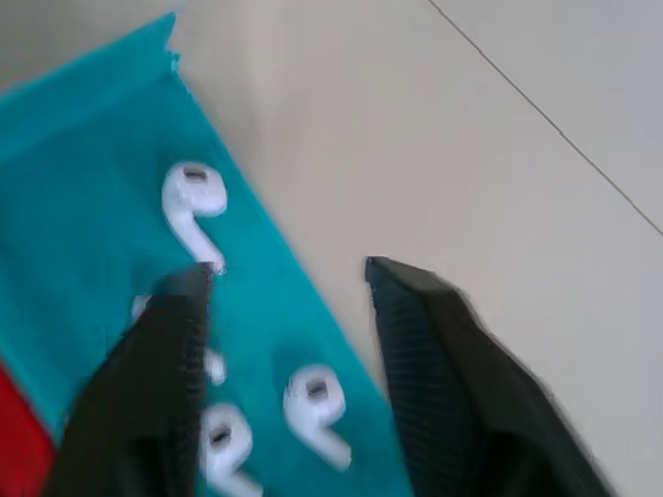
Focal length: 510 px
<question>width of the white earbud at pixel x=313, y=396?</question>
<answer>1.8 cm</answer>
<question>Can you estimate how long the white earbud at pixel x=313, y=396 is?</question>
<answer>2.9 cm</answer>
